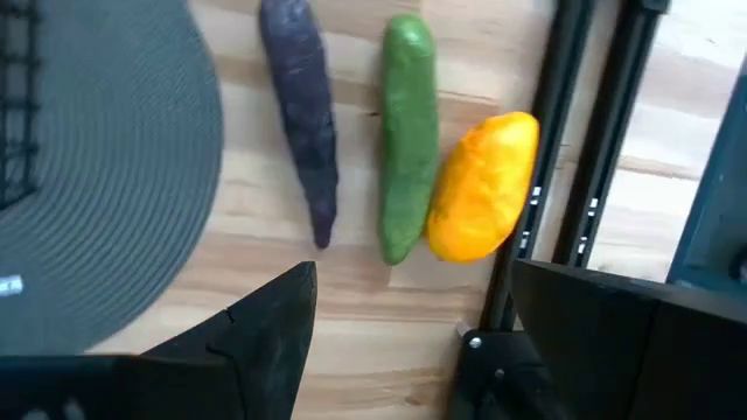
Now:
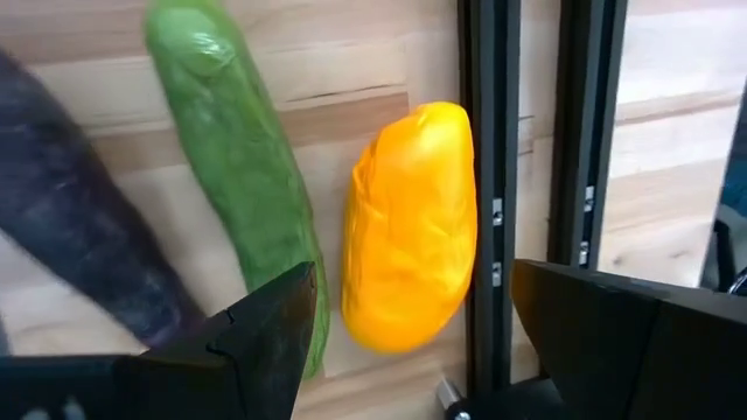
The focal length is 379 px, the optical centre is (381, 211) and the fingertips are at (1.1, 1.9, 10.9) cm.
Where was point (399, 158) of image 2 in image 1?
[498, 134]
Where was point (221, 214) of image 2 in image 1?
[389, 135]
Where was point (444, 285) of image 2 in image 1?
[503, 217]
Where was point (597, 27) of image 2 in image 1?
[619, 100]
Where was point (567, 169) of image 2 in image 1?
[582, 186]
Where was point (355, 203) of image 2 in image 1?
[463, 154]
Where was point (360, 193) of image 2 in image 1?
[468, 149]
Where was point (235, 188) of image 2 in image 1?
[404, 122]
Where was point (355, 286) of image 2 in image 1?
[448, 203]
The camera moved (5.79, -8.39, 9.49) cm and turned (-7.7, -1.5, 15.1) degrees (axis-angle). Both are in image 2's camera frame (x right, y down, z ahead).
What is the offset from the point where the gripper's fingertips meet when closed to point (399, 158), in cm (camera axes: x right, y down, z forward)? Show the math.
In image 1: (498, 134)
Lens distortion: small
With the camera's turn undone = (498, 134) rotated by (7.7, 1.5, -15.1) degrees = (482, 48)
Parallax in y = 48 - 158 = -110 px
Pixels from centre = 48 - 211 = -163 px
Depth = (focal length * move down - pixels from centre * move ahead) / parallax = (379 * (-8.39) - (-163) * 9.49) / (-110) = (-3179.81 - (-1546.87)) / (-110) = -1632.94 / (-110) = 14.8 cm
Right of the camera = (x - centre x) * depth / focal length = (399 - 381) * 14.8 / 379 = 0.7 cm
Down from the camera = (y - centre y) * depth / focal length = (158 - 211) * 14.8 / 379 = -2.1 cm
Offset = (right, down, depth) - fingertips = (0.7, -2.1, 14.8) - (1.1, 1.9, 10.9) = (-0.4, -4.0, 3.9) cm
Between the fingers? no
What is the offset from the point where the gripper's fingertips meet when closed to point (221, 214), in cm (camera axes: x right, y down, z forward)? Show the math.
In image 1: (389, 135)
Lens distortion: small
With the camera's turn undone = (389, 135) rotated by (7.7, 1.5, -15.1) degrees = (372, 80)
Parallax in x = 372 - 221 = 151 px
Pixels from centre = 372 - 381 = -9 px
Depth = (focal length * move right - pixels from centre * move ahead) / parallax = (379 * 5.79 - (-9) * 9.49) / 151 = (2194.41 - (-85.41)) / 151 = 2279.82 / 151 = 15.1 cm
Right of the camera = (x - centre x) * depth / focal length = (221 - 381) * 15.1 / 379 = -6.4 cm
Down from the camera = (y - centre y) * depth / focal length = (214 - 211) * 15.1 / 379 = 0.1 cm
Offset = (right, down, depth) - fingertips = (-6.4, 0.1, 15.1) - (1.1, 1.9, 10.9) = (-7.5, -1.8, 4.2) cm
Between the fingers? no
